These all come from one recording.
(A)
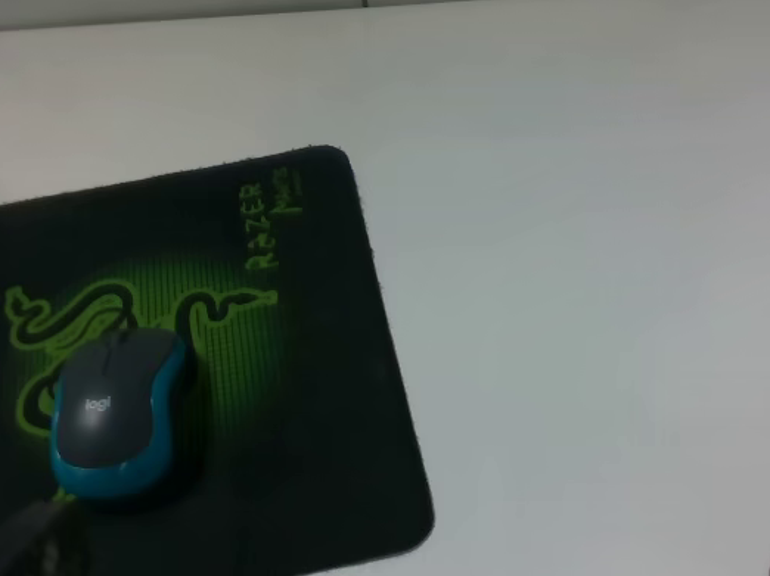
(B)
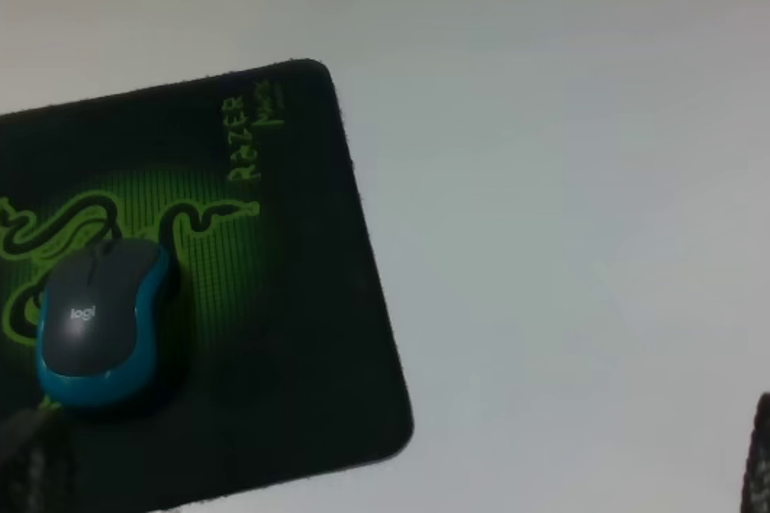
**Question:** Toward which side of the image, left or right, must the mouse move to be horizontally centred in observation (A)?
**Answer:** right

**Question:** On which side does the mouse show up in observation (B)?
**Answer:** left

